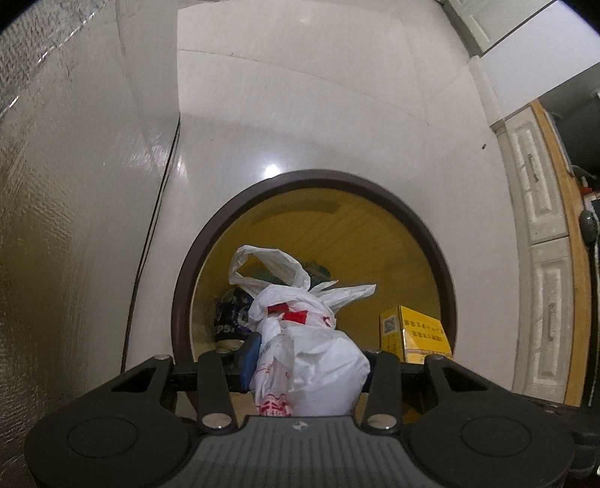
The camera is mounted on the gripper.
- Range to the carton at (413, 334)?
- 0.189 meters.
- Are the camera and the round bin at (300, 180) separated by more than 0.1 meters? Answer yes or no.
- Yes.
- Checking: how far is the dark blue Pepsi can at (231, 319) from the spot at pixel (519, 378)?
- 0.843 meters.
- Could you estimate how far the dark blue Pepsi can at (231, 319) is from the camera?
- 0.396 meters.
- Give me the depth of the spot at pixel (473, 143).
- 0.709 meters.
- From the camera's point of view, is the spot at pixel (269, 74) or the spot at pixel (380, 413) farther away?
- The spot at pixel (269, 74).
- Which of these two is further from the camera: the spot at pixel (320, 433), the spot at pixel (519, 378)?
- The spot at pixel (519, 378).
- Tell me the distance from the viewpoint to the spot at pixel (484, 213).
- 0.663 meters.
